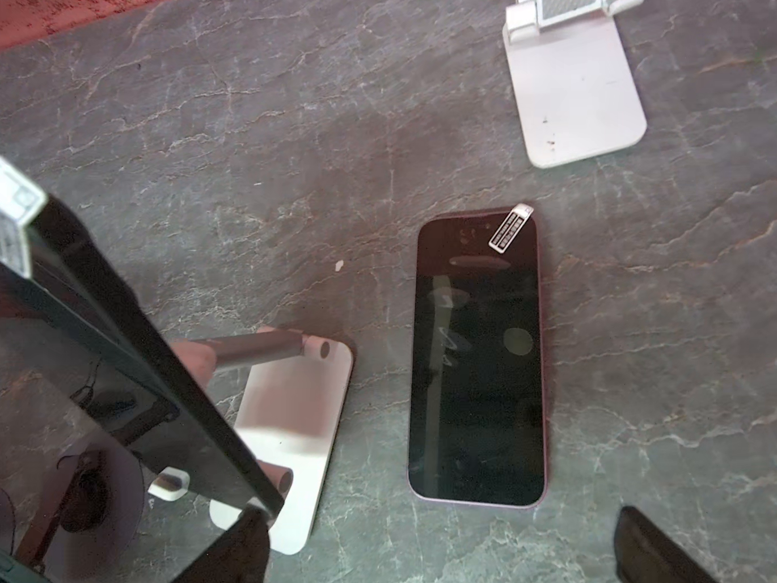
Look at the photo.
Question: How wide does the hand have to open to take the flat phone, in m? Tell me briefly.
Answer: The flat phone measures 0.071 meters across.

Question: distance camera the flat phone
In m, please. Tell me briefly.
Answer: The camera sees the flat phone at a depth of 0.206 meters.

